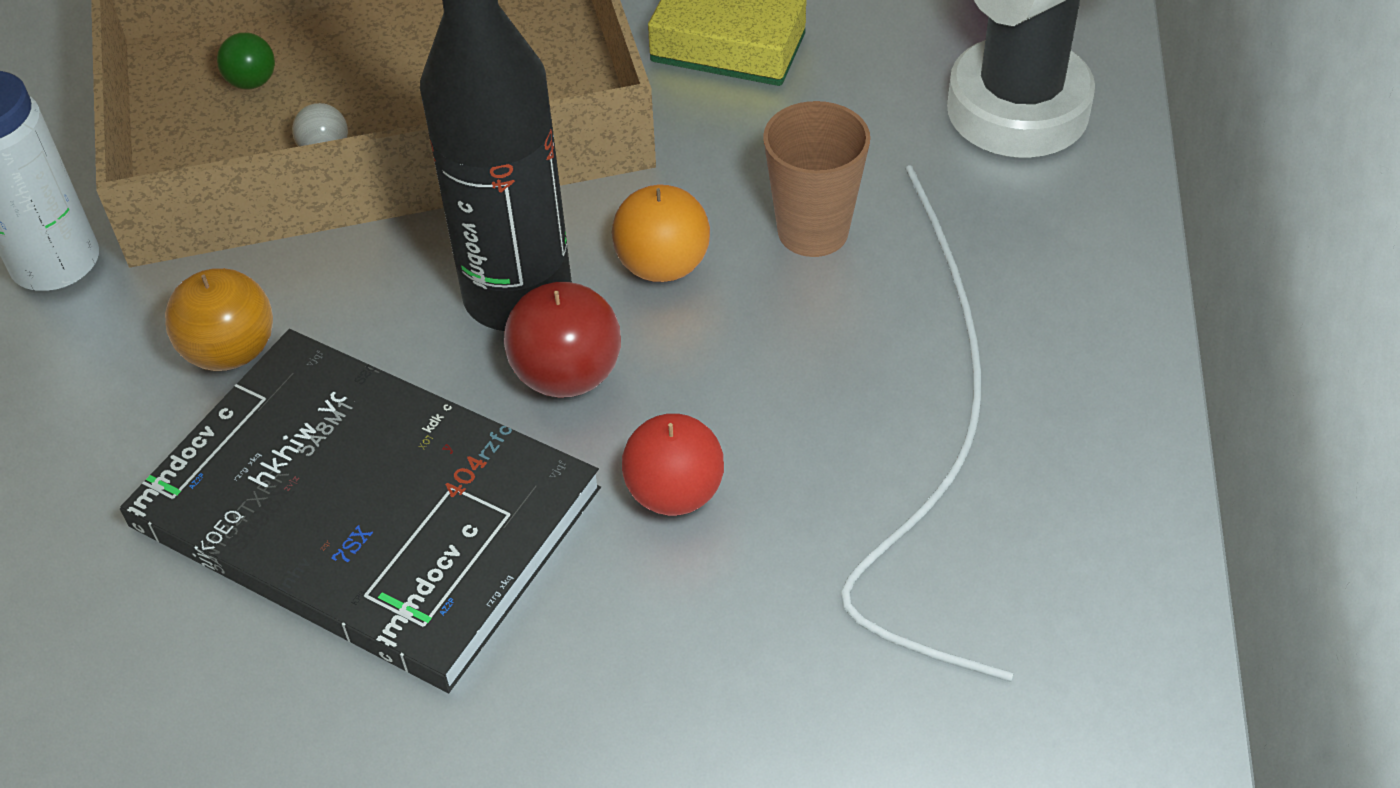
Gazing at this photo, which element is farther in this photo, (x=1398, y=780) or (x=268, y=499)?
(x=268, y=499)

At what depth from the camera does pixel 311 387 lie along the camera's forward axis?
1068mm

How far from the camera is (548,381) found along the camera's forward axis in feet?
3.43

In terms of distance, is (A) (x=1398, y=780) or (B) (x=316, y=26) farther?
(B) (x=316, y=26)

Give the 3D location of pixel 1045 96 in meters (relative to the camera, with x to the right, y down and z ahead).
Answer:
(0.249, -0.214, 1.197)

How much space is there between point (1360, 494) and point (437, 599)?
1.733 feet

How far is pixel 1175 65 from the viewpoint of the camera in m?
1.53

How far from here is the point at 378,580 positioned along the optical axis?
973mm

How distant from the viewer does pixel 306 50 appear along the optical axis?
1.31 meters

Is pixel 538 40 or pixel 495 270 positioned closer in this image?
pixel 495 270

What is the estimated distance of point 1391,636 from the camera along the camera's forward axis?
872 millimetres

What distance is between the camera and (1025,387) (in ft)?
3.54

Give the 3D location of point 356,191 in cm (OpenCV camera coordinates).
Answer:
(-24.1, -14.2, 116.5)

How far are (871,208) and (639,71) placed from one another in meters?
0.19

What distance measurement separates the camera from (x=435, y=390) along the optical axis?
3.575 ft

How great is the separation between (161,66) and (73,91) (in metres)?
0.07

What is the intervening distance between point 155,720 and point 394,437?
220 mm

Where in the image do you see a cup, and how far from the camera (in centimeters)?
(815,195), 110.0 centimeters
